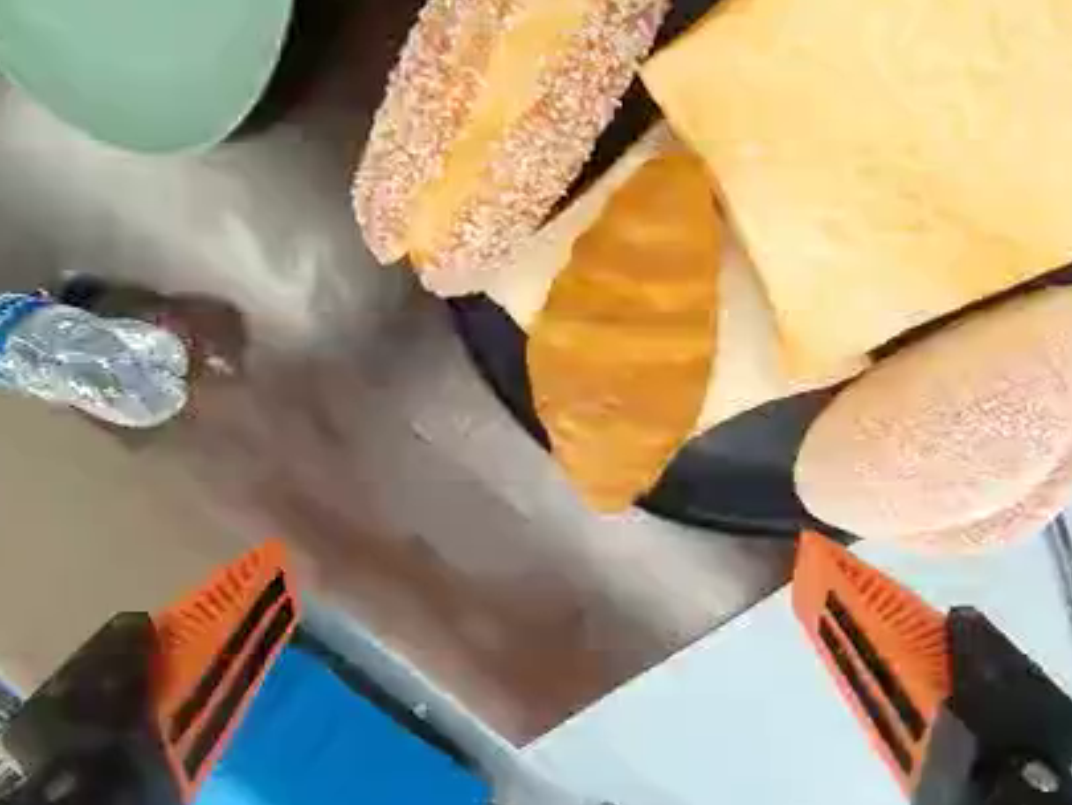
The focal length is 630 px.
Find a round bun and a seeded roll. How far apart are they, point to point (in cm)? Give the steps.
Round bun: at (978, 422), depth ≈ 17.3 cm
Seeded roll: at (514, 80), depth ≈ 17.3 cm
Offset in the image plane ≈ 15.8 cm
Depth offset = 17.3 - 17.3 = 0.0 cm
Total distance = √(offset in the image plane² + depth offset²) = √(15.8² + 0.0²) = 15.8 cm
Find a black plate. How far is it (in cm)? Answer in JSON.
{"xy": [731, 499], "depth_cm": 27.8}
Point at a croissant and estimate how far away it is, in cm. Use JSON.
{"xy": [631, 334], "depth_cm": 20.1}
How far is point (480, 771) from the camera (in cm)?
232.3
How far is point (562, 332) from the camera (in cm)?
21.1
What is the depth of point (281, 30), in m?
0.241
